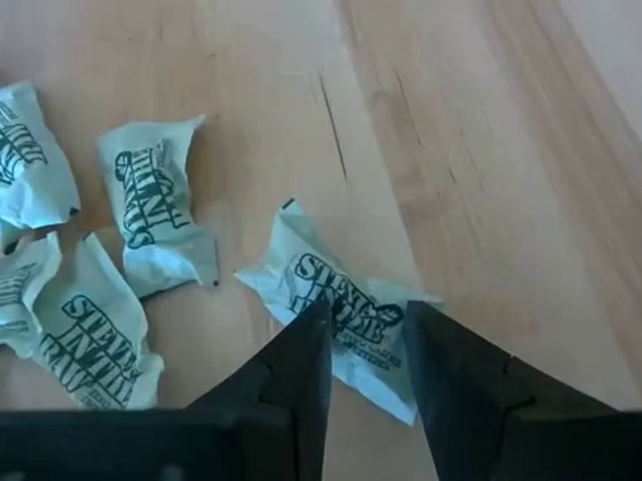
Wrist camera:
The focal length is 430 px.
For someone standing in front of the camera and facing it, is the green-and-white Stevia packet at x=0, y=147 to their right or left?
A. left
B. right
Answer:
B.
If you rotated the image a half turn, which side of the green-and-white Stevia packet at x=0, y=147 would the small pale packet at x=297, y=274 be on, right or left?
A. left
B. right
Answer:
A.
